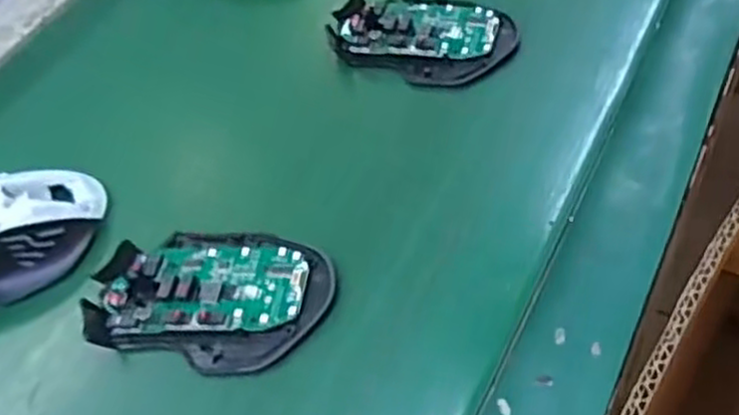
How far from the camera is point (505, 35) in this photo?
443 millimetres

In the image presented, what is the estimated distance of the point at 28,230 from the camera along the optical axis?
1.356 feet

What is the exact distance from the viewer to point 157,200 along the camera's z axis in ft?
1.80

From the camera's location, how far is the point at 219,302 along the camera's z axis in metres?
0.38

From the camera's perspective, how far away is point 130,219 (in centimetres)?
54.3

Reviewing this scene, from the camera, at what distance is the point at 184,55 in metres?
0.55

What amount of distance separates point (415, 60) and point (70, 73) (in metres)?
0.24

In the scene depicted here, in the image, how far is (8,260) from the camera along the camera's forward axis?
1.359 feet

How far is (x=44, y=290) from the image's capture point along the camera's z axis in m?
0.42

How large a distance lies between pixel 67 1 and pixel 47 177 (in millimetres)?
179

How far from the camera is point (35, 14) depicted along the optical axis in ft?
1.86

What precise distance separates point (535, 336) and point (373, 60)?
211mm

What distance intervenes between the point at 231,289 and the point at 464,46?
195 mm

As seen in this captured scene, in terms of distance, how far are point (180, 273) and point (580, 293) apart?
0.20 m

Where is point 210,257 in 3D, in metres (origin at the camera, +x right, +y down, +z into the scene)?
(-0.076, 0.025, 0.393)

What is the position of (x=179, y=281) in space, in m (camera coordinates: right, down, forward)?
(-0.088, 0.036, 0.384)

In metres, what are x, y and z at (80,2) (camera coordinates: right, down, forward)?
(-0.194, -0.143, 0.564)

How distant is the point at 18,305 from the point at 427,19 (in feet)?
0.90
